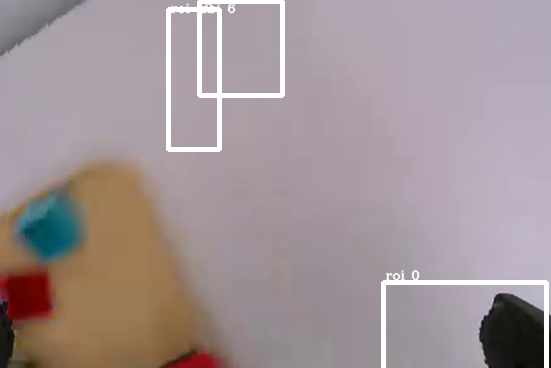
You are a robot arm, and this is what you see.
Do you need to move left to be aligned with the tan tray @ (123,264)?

Yes.

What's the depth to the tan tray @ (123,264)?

12.8 in.

